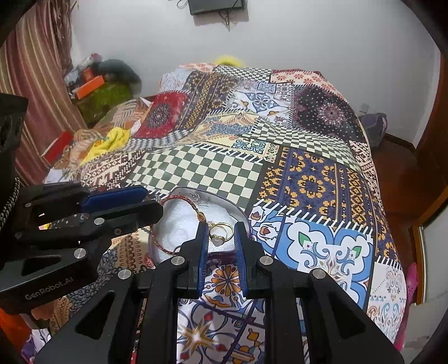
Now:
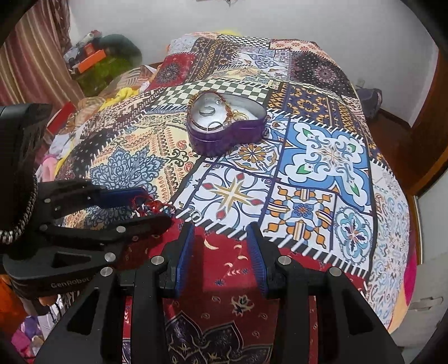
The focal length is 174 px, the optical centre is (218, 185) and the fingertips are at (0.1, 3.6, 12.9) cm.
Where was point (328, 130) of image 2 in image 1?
[331, 229]
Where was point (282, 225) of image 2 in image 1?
out of view
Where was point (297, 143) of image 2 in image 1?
[287, 260]
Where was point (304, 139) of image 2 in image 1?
[298, 250]
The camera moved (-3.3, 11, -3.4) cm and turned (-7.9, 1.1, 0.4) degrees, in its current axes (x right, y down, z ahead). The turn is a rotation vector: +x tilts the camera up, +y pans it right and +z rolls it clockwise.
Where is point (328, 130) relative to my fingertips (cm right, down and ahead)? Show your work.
Same point in image 1: (331, 229)
Lens distortion: too large to triangulate
Estimated depth: about 21.3 cm
Right of the camera: about 16.5 cm
Down from the camera: about -8.3 cm
From the fingertips = (right, down, depth) - fingertips = (16.5, -8.3, 21.3) - (0.1, 3.6, 12.9) = (16.4, -11.9, 8.4) cm
If I closed now, would that point be between the fingertips? no
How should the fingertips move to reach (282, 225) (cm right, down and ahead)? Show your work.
Same point in image 1: out of view, so can't triangulate
Estimated depth: about 12.7 cm
Right of the camera: about 5.0 cm
Down from the camera: about 3.1 cm
From the fingertips = (right, down, depth) - fingertips = (5.0, 3.1, 12.7) - (0.1, 3.6, 12.9) = (4.9, -0.5, -0.2) cm
If I closed now, would that point be between the fingertips? maybe
